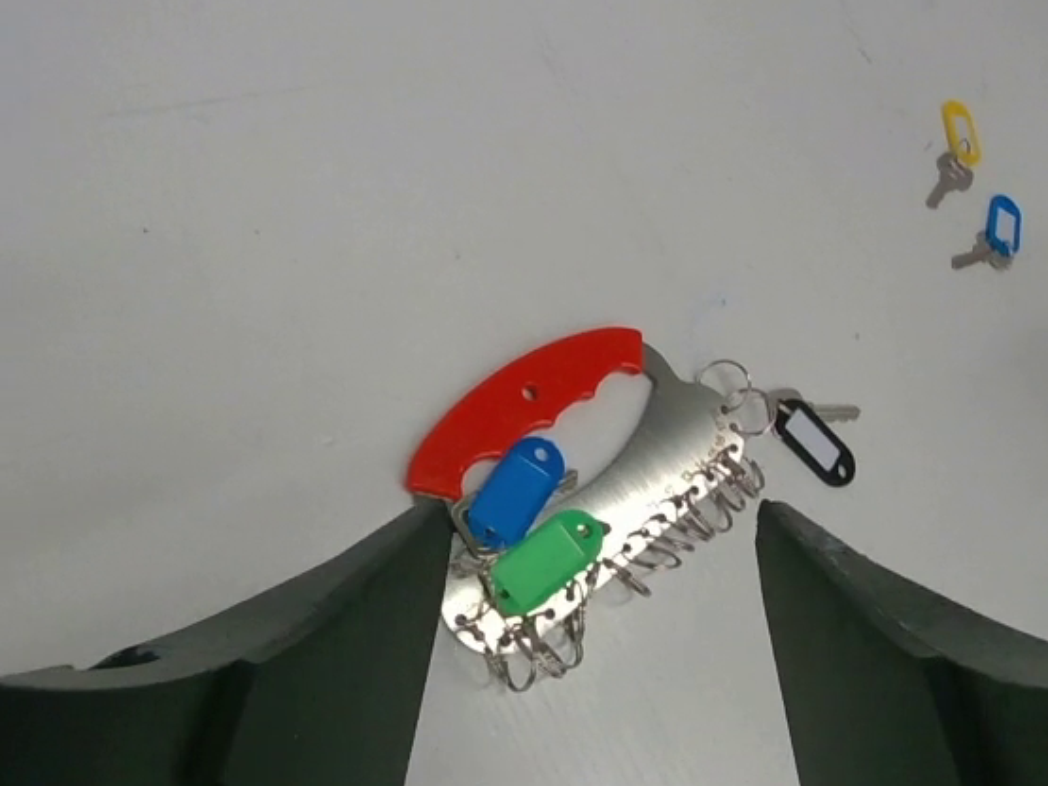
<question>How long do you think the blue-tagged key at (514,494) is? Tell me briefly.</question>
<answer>around 4.8cm</answer>
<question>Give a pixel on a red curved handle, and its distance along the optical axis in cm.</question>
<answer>(531,397), 29.1cm</answer>
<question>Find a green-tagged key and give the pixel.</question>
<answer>(550,558)</answer>
